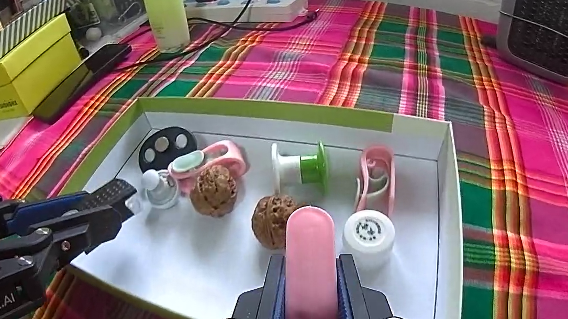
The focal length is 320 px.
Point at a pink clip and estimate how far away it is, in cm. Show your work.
Position in the image: (375, 183)
Opposite edges: (357, 178), (394, 182)
Size in the image = sqrt((394 - 357)^2 + (182 - 178)^2) = 37 px
Actual size: about 2.2 cm
Distance from the camera = focal length * actual size / size in the image = 320 * 2.2 / 37 = 19.0 cm
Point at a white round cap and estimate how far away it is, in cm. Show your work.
Position in the image: (369, 230)
Opposite edges: (369, 209), (369, 268)
Size in the image = 268 - 209 = 59 px
Actual size: about 3.0 cm
Distance from the camera = focal length * actual size / size in the image = 320 * 3.0 / 59 = 16.3 cm
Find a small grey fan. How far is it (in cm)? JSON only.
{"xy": [549, 11], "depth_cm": 23.1}
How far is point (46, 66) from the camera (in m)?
0.340
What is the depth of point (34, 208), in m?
0.128
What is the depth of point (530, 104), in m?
0.256
